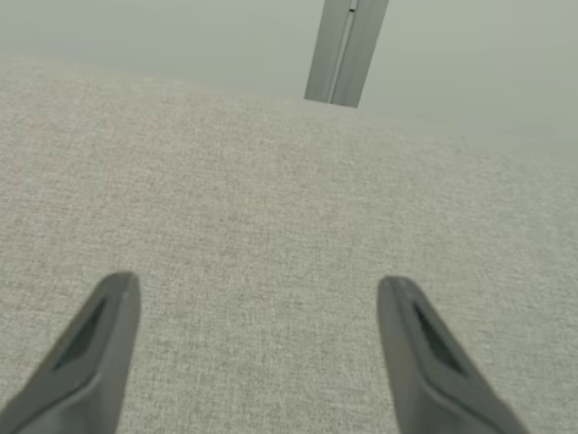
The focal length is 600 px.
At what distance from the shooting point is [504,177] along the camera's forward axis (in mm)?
401

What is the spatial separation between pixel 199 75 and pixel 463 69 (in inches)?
13.47

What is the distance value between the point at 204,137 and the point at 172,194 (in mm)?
75

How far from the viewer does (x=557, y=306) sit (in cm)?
28.6

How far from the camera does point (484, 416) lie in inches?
3.02

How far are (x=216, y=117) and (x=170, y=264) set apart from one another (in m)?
0.16

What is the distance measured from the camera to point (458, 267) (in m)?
0.30

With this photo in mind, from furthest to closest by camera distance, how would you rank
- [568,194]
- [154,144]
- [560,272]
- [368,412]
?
[568,194] > [154,144] > [560,272] > [368,412]

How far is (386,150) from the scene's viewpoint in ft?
1.31

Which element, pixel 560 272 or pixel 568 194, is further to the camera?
pixel 568 194

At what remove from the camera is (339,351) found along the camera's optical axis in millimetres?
234

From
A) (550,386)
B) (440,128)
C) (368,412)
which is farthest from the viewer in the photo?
(440,128)

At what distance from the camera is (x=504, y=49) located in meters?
0.80

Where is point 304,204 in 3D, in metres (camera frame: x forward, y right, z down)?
(0.318, 0.008, -0.007)

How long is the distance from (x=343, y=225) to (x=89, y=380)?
238 mm

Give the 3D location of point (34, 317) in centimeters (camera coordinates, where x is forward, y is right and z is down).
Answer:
(21.8, -9.7, 3.8)

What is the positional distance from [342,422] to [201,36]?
2.112 ft

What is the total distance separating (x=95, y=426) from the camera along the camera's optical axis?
0.08m

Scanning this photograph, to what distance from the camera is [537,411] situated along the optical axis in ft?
0.75

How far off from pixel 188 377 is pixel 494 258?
17.5 centimetres

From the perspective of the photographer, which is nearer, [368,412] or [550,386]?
[368,412]

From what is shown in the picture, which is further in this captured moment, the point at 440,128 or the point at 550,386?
the point at 440,128

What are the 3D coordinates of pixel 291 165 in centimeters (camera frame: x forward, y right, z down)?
(35.5, 0.1, -3.0)
